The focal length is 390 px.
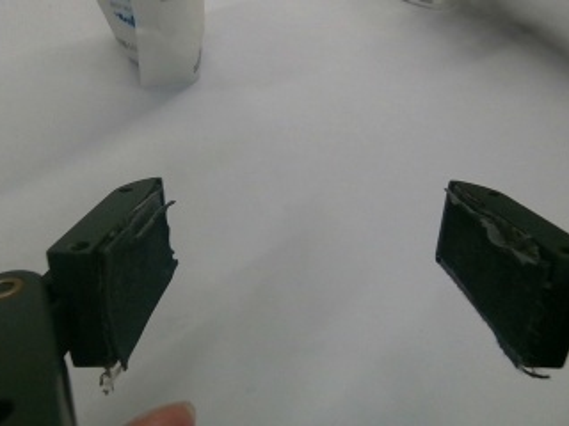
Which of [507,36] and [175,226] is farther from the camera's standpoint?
[507,36]

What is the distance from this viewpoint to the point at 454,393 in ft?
0.508

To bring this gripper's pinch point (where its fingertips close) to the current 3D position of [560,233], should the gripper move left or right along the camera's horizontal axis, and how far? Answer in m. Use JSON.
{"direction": "right", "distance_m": 0.052}

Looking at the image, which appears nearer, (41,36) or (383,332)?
(383,332)

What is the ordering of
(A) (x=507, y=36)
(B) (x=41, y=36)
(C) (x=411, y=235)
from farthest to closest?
(A) (x=507, y=36)
(B) (x=41, y=36)
(C) (x=411, y=235)

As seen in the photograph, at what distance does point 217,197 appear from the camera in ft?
0.604

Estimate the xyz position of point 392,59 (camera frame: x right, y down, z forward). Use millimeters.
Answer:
(79, -114, 285)

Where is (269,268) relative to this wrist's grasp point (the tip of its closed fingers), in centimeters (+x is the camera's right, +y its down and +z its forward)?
(-1.0, 2.9, 6.1)

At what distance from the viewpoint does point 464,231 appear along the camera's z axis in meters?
0.093

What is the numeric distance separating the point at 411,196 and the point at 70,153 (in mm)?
174

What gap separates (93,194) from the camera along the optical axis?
171 millimetres

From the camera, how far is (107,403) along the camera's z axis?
128mm

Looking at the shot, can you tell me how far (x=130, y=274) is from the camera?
8.1 cm

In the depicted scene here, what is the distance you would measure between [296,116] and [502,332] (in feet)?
0.564

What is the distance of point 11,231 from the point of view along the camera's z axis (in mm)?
154

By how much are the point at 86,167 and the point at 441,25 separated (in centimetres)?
30.9

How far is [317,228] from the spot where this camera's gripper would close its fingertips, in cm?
8.1

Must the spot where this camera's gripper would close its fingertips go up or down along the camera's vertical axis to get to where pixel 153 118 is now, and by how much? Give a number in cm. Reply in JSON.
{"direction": "up", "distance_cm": 4.6}

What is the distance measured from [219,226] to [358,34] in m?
0.205

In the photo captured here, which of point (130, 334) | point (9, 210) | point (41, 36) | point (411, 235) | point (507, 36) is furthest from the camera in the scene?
point (507, 36)

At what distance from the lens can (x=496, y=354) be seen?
16.9 cm

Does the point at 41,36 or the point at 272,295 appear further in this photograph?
the point at 41,36

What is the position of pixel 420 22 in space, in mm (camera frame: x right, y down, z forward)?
(115, -163, 328)

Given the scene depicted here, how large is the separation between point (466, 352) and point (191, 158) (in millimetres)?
155

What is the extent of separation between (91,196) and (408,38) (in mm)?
266

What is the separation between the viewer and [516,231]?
0.259ft

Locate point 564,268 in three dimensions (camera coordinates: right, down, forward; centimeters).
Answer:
(5.1, 1.0, 7.0)
